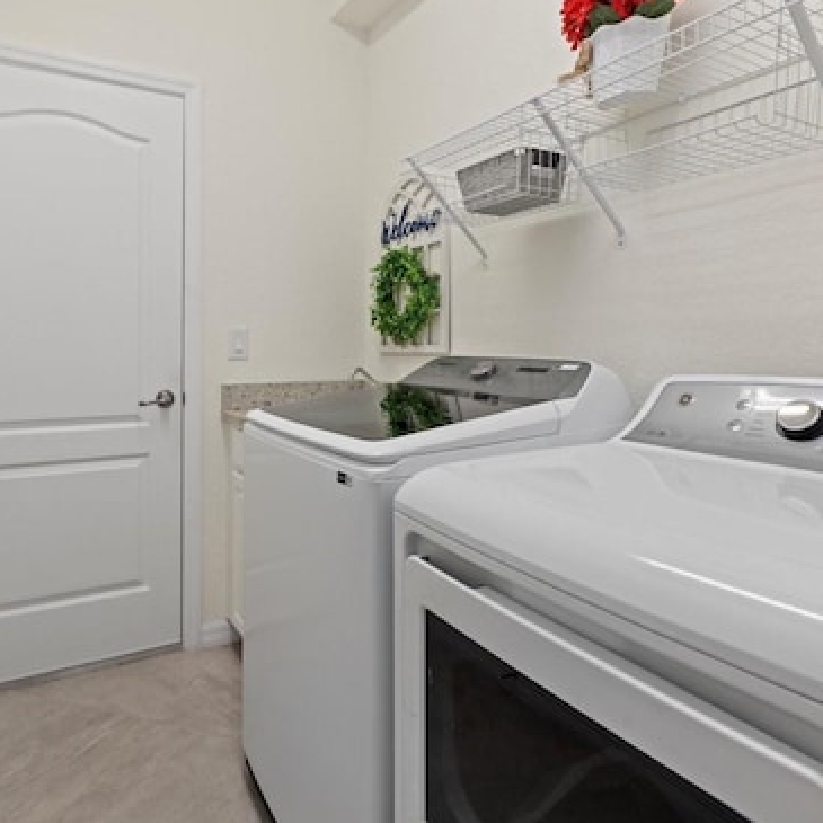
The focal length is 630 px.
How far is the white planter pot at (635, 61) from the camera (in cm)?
129.8
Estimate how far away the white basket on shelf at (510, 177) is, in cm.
156.7
